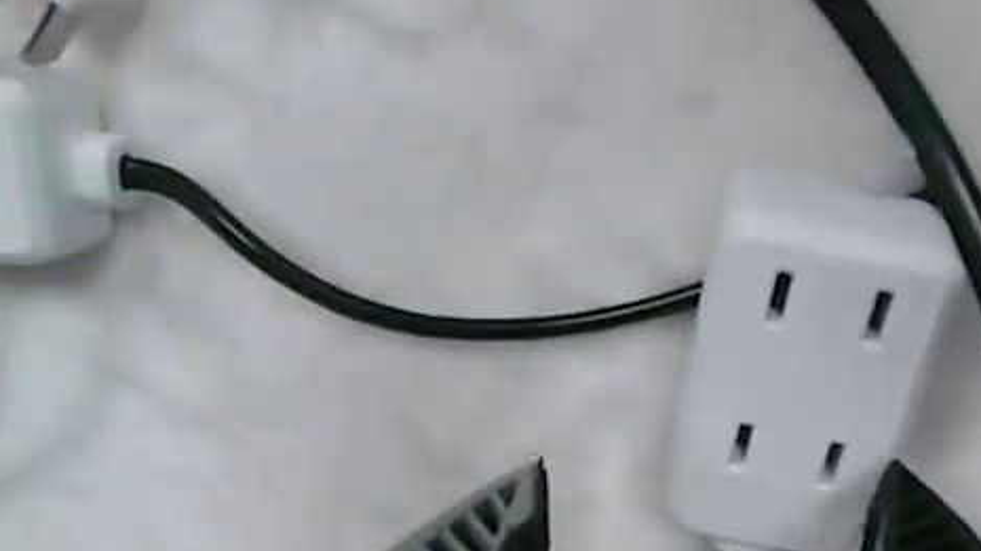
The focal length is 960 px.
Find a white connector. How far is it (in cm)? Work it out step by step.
Location: (832, 279)
Endpoints: (698, 343), (913, 404)
Span in the image = √((913 - 698)² + (404 - 343)²) = 223 px
Physical span ≈ 2.9 cm
Distance from the camera = focal length × physical span / span in the image = 960 × 2.9 / 223 = 12.5 cm
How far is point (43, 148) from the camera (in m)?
0.14
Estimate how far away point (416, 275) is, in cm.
14.5
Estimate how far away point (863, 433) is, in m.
0.13
